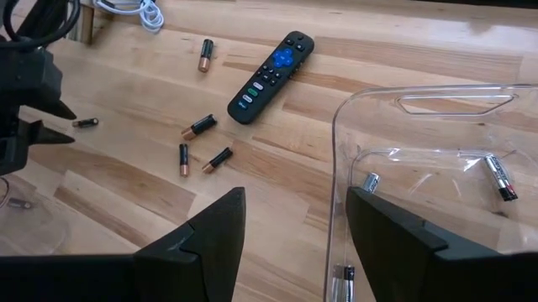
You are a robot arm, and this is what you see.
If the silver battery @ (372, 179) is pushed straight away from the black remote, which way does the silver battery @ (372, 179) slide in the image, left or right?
right
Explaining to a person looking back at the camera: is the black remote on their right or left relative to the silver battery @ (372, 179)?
right
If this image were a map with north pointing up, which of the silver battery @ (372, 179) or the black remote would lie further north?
the black remote
